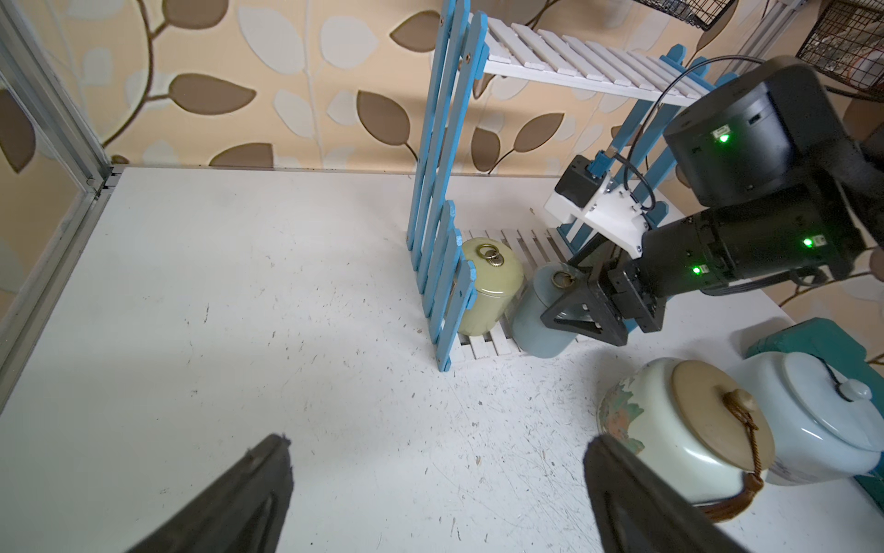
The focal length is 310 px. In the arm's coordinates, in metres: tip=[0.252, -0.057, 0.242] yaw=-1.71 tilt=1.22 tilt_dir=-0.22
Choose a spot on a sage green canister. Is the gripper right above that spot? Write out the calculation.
Sage green canister: pixel (498, 267)
Where the gripper would land: (380, 532)
Gap right in the picture ≈ 0.090 m
Gap up in the picture ≈ 0.201 m
Picture right, in the arm's axes = (cos(yaw), sin(yaw)) = (cos(-1.71), sin(-1.71)) = (-0.139, -0.990)
Picture up, in the arm's axes = (-sin(yaw), cos(yaw)) = (0.990, -0.139)
Move = gap right × picture right + gap up × picture up = 0.090 × (-0.139, -0.990) + 0.201 × (0.990, -0.139) = (0.186, -0.117) m
Target = tip + move = (0.252, -0.057) + (0.186, -0.117) = (0.438, -0.174) m
Distance to move = √(0.186² + (-0.117)²) = 0.220 m
Lined up (within 0.02 m)? 0.220 ≥ 0.02, so no
